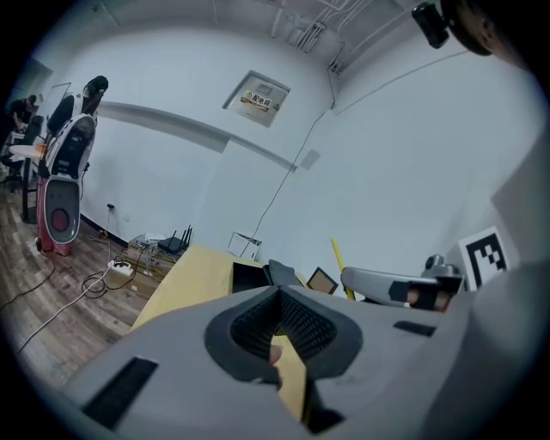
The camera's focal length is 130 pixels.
Question: Point to any box. If something is missing from the image, reply "NOT_FOUND".
Answer: (250,276)

Question: Measure point (174,271) to point (216,223), straight line.
Answer: Just about 32.2 inches.

Question: What depth does the camera see point (206,286) at?
Answer: 13.4 inches from the camera.

